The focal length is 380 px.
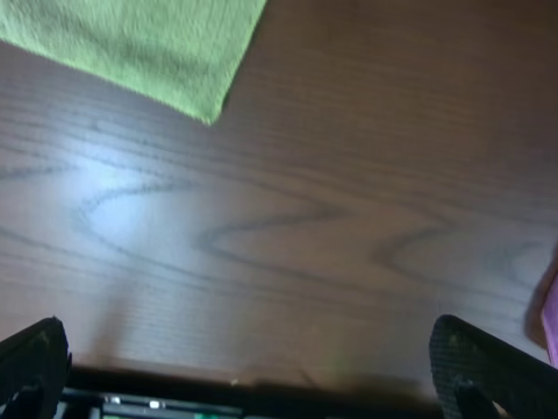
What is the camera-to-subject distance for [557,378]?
67mm

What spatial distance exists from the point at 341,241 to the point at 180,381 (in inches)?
8.07

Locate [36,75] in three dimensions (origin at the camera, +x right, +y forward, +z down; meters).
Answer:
(-0.150, 0.219, -0.084)

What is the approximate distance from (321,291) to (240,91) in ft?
0.569

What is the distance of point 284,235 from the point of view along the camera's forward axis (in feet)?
0.950

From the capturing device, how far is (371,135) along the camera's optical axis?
10.27 inches

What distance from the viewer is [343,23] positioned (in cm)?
22.8

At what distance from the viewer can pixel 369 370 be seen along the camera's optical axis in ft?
1.199

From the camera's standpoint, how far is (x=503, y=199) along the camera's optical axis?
0.293 m

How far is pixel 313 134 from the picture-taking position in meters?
0.256

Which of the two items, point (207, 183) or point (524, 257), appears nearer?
point (207, 183)

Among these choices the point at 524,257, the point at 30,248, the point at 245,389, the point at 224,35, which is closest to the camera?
the point at 224,35

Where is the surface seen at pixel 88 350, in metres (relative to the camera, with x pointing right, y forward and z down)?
(-0.172, 0.325, 0.128)

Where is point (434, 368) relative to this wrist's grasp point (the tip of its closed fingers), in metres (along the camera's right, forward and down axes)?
(0.048, 0.004, 0.005)

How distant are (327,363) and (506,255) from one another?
17.7cm

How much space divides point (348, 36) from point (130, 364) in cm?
32.3

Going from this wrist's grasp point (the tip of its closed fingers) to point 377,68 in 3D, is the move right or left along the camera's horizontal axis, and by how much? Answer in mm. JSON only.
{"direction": "right", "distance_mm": 70}

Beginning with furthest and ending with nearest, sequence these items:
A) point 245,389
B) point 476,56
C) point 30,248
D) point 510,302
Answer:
point 245,389 → point 510,302 → point 30,248 → point 476,56

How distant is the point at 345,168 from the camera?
270mm

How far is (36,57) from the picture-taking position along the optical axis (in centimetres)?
21.5

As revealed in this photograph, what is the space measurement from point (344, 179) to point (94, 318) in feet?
0.776

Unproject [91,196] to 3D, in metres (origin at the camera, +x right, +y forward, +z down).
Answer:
(-0.135, 0.259, -0.010)

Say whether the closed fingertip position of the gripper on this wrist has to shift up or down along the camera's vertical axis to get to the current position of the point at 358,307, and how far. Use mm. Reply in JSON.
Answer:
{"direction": "down", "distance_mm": 49}

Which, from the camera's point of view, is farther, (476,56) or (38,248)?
(38,248)

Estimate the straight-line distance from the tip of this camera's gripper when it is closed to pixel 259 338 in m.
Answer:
0.253

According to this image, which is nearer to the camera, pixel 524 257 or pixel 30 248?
pixel 30 248

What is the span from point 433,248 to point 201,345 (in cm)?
21.1
